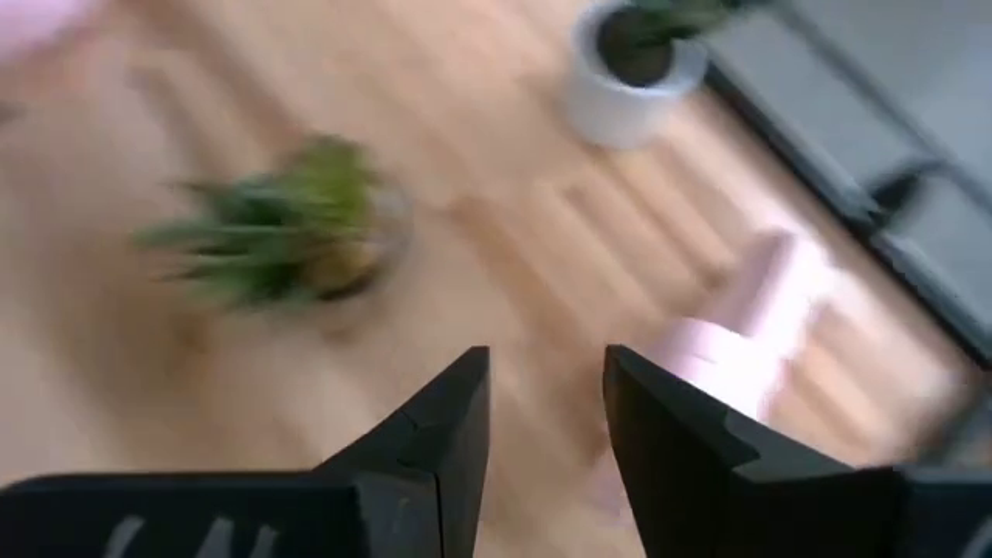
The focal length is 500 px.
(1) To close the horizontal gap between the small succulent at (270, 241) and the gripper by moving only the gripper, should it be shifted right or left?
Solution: left
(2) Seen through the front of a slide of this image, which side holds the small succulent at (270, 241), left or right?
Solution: left
